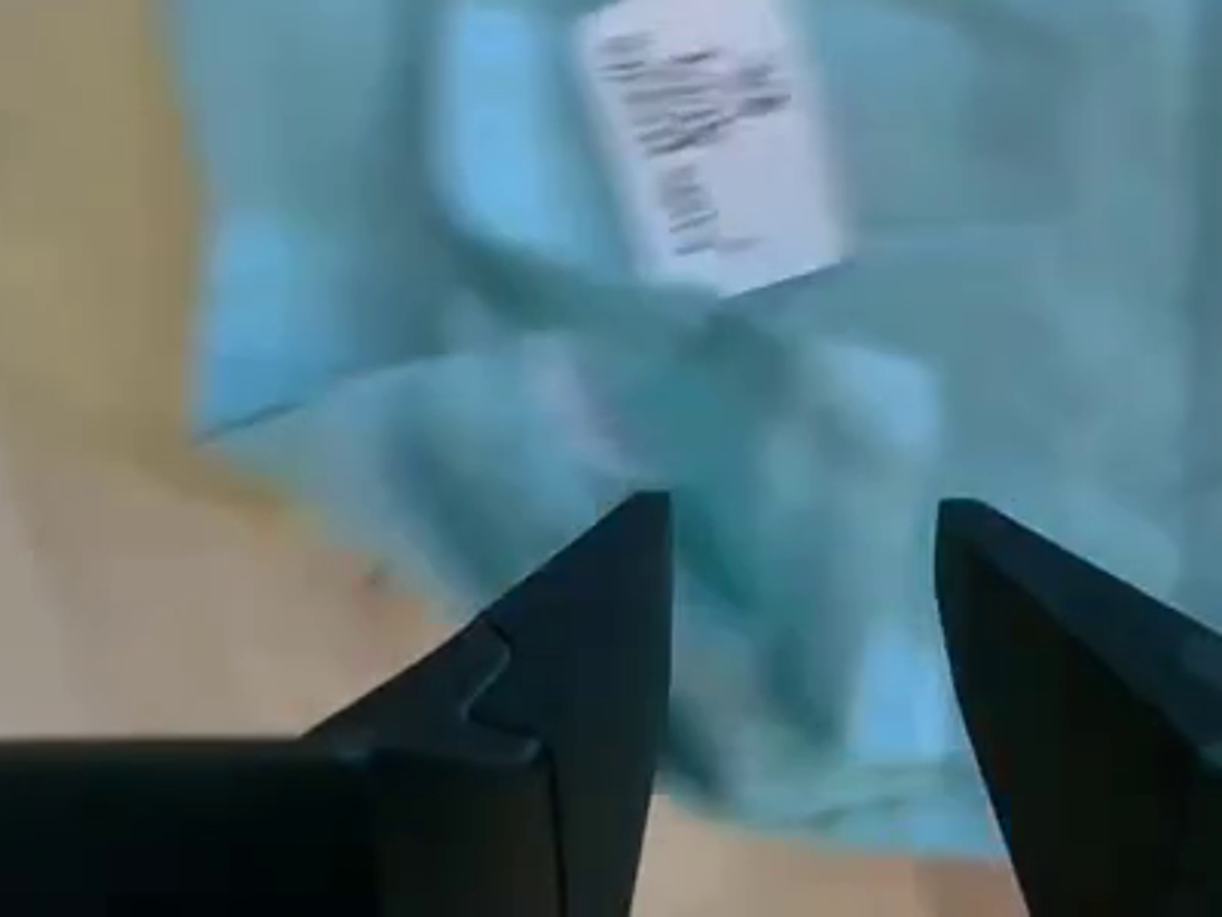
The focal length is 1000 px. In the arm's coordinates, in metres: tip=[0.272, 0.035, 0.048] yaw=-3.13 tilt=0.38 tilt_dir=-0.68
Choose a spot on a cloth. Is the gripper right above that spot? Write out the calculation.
Cloth: at (780, 398)
Going straight down, the gripper lands at: (884, 455)
Offset right in the picture ~ -0.016 m
Offset up in the picture ~ 0.008 m
Picture right, in the arm's axes = (cos(yaw), sin(yaw)) = (cos(-3.13), sin(-3.13)) = (-1.000, -0.012)
Picture up, in the arm's axes = (-sin(yaw), cos(yaw)) = (0.012, -1.000)
Move = offset right * picture right + offset up * picture up = -0.016 * (-1.000, -0.012) + 0.008 * (0.012, -1.000) = (0.016, -0.008) m
New position = tip + move = (0.272, 0.035) + (0.016, -0.008) = (0.288, 0.027) m
Length of the move = sqrt(0.016**2 + (-0.008)**2) = 0.018 m
Lined up (within 0.02 m)? 0.018 < 0.02, so yes
